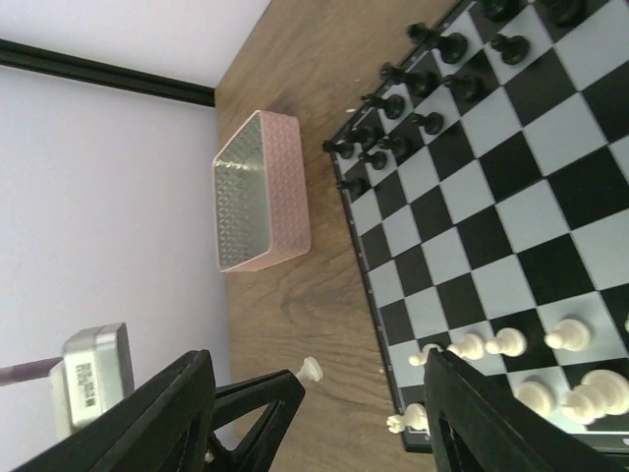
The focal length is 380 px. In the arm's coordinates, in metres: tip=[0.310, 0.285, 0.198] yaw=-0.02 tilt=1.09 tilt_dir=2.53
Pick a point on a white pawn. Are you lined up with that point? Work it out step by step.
White pawn: at (571, 334)
Going straight down, the gripper lands at: (611, 324)
Gap right in the picture ~ -0.014 m
Gap up in the picture ~ -0.006 m
Picture right, in the arm's axes = (cos(yaw), sin(yaw)) = (cos(-0.02), sin(-0.02)) = (1.000, -0.020)
Picture up, in the arm's axes = (-sin(yaw), cos(yaw)) = (0.020, 1.000)
Move = gap right * picture right + gap up * picture up = -0.014 * (1.000, -0.020) + (-0.006) * (0.020, 1.000) = (-0.014, -0.006) m
Goal = tip + move = (0.310, 0.285) + (-0.014, -0.006) = (0.296, 0.279) m
Distance to move = sqrt((-0.014)**2 + (-0.006)**2) = 0.015 m
Lined up (within 0.02 m)? 0.015 < 0.02, so yes
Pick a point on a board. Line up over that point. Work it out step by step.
Board: at (492, 228)
Going straight down, the gripper lands at: (611, 324)
Gap right in the picture ~ -0.058 m
Gap up in the picture ~ 0.051 m
Picture right, in the arm's axes = (cos(yaw), sin(yaw)) = (cos(-0.02), sin(-0.02)) = (1.000, -0.020)
Picture up, in the arm's axes = (-sin(yaw), cos(yaw)) = (0.020, 1.000)
Move = gap right * picture right + gap up * picture up = -0.058 * (1.000, -0.020) + 0.051 * (0.020, 1.000) = (-0.057, 0.052) m
Goal = tip + move = (0.310, 0.285) + (-0.057, 0.052) = (0.253, 0.337) m
Distance to move = sqrt((-0.057)**2 + 0.052**2) = 0.077 m
Lined up already (within 0.02 m)? 0.077 >= 0.02, so no
